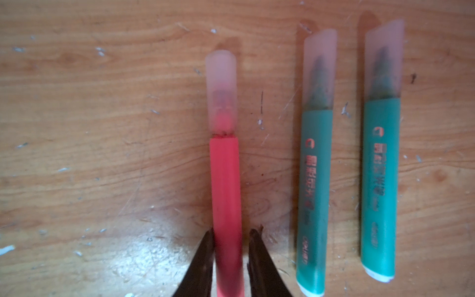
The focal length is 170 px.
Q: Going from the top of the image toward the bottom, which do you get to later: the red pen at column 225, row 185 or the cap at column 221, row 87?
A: the red pen
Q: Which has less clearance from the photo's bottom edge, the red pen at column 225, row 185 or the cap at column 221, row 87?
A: the red pen
